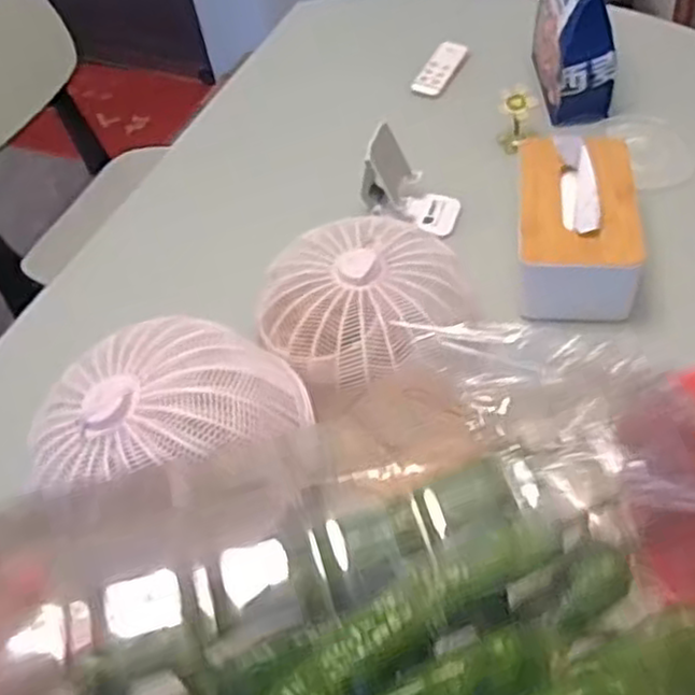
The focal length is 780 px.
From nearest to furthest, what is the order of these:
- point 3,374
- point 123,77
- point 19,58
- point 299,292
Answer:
1. point 299,292
2. point 3,374
3. point 19,58
4. point 123,77

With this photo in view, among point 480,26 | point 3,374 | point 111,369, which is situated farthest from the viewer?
point 480,26

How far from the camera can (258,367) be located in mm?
708

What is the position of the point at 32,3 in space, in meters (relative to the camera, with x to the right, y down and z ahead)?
(-0.562, -0.618, 1.412)

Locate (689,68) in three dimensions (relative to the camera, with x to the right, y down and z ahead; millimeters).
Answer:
(529, -432, 1140)

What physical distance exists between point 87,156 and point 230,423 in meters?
1.235

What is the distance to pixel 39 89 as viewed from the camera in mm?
1470

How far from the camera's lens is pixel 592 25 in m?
0.953

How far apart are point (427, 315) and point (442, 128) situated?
42.1cm

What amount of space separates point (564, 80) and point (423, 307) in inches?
17.94

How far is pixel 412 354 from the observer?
0.749 meters

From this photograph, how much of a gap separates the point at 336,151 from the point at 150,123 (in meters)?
1.694

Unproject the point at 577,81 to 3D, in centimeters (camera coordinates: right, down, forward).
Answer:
(30.9, -35.8, 100.4)

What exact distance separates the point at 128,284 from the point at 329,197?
10.80 inches

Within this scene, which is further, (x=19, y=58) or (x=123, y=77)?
(x=123, y=77)

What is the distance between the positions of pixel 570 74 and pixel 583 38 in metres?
0.051

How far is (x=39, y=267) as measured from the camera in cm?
148.0

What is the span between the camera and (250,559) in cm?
20.5

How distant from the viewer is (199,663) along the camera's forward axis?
303 mm

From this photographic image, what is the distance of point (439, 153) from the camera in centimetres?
104.4

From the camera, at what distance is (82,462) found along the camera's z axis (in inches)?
25.48

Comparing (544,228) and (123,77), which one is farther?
(123,77)
